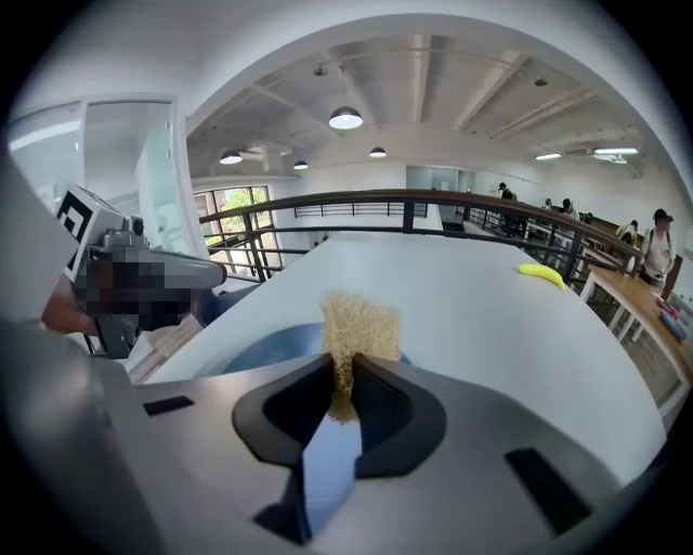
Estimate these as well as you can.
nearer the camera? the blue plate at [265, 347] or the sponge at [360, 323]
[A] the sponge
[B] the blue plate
A
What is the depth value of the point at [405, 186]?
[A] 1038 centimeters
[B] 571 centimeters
B
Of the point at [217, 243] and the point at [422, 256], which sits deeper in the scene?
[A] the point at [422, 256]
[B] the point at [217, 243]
B
